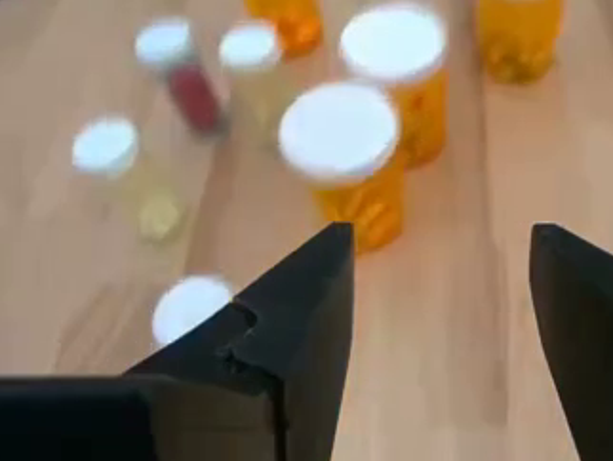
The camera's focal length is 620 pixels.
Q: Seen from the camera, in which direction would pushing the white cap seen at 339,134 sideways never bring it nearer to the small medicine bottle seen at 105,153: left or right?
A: right
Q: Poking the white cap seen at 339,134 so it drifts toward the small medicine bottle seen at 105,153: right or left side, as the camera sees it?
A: right
